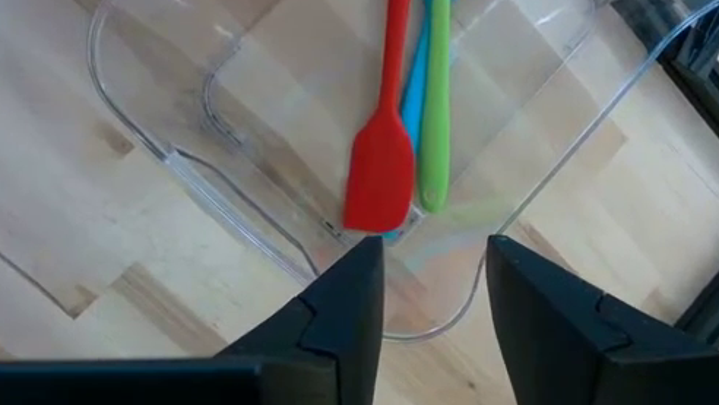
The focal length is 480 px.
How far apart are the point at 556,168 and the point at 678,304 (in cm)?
13.0

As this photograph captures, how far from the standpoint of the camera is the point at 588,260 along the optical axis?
30.0cm

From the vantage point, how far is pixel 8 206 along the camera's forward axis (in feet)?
0.860

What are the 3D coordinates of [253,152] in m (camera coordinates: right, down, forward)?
(-0.059, -0.028, 0.274)

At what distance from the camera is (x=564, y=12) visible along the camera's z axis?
289 millimetres

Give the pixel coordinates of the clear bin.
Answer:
[250, 183]

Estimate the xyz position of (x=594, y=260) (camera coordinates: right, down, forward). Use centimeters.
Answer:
(15.3, 3.8, 30.1)

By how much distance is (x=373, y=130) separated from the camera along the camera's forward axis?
27.3cm

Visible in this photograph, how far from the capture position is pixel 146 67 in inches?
10.46

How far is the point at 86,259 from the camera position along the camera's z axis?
10.55 inches

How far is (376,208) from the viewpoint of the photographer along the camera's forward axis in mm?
276

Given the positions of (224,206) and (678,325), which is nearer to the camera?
(224,206)

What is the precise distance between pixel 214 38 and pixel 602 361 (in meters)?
0.262

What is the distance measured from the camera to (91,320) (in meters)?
0.270

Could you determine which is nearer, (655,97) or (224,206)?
(224,206)

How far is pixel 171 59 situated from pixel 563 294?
25.2 cm

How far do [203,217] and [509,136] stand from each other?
0.187 meters
